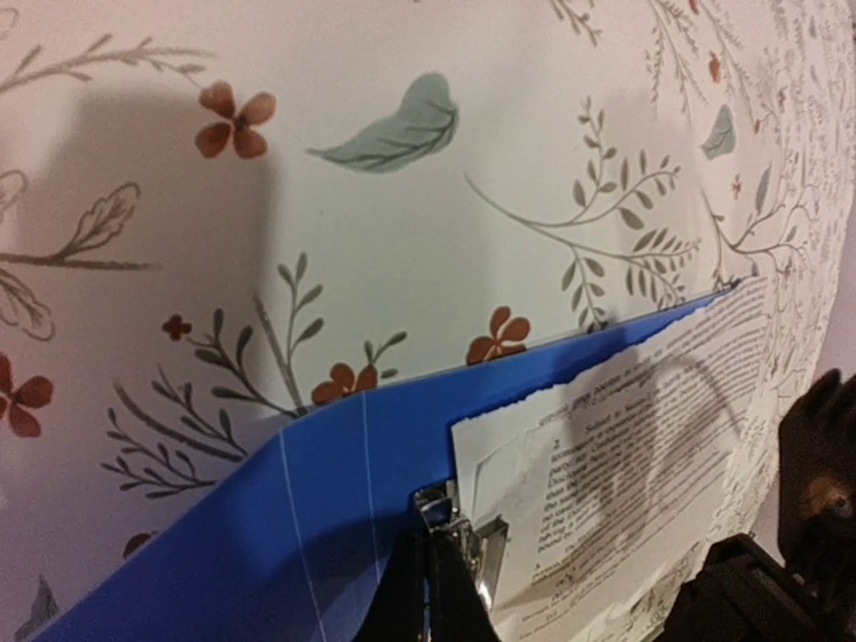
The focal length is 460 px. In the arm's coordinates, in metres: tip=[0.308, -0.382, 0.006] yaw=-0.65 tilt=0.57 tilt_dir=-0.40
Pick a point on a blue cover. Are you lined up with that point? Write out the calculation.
Blue cover: at (277, 558)
Spot straight below the gripper: (411, 533)
Error right in the picture ≈ -0.032 m
Error up in the picture ≈ 0.007 m (measured in the arm's xy plane; from this camera angle, the point appears below the landing spot)
Picture right, in the arm's axes = (cos(yaw), sin(yaw)) = (cos(-0.65), sin(-0.65)) = (0.796, -0.605)
Picture up, in the arm's axes = (-sin(yaw), cos(yaw)) = (0.605, 0.796)
Move = error right * picture right + error up * picture up = -0.032 * (0.796, -0.605) + 0.007 * (0.605, 0.796) = (-0.021, 0.025) m
Goal = tip + move = (0.308, -0.382) + (-0.021, 0.025) = (0.287, -0.357) m
Length of the move = sqrt((-0.021)^2 + 0.025^2) = 0.033 m
Lined up (within 0.02 m)? 0.033 >= 0.02, so no
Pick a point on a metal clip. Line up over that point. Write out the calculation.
Metal clip: at (438, 504)
Spot straight below the gripper: (411, 533)
Error right in the picture ≈ 0.006 m
Error up in the picture ≈ 0.009 m
Picture right, in the arm's axes = (cos(yaw), sin(yaw)) = (cos(-0.65), sin(-0.65)) = (0.796, -0.605)
Picture up, in the arm's axes = (-sin(yaw), cos(yaw)) = (0.605, 0.796)
Move = error right * picture right + error up * picture up = 0.006 * (0.796, -0.605) + 0.009 * (0.605, 0.796) = (0.010, 0.004) m
Goal = tip + move = (0.308, -0.382) + (0.010, 0.004) = (0.318, -0.378) m
Length of the move = sqrt(0.010^2 + 0.004^2) = 0.011 m
Lined up before the move (within 0.02 m)? 0.011 < 0.02, so yes
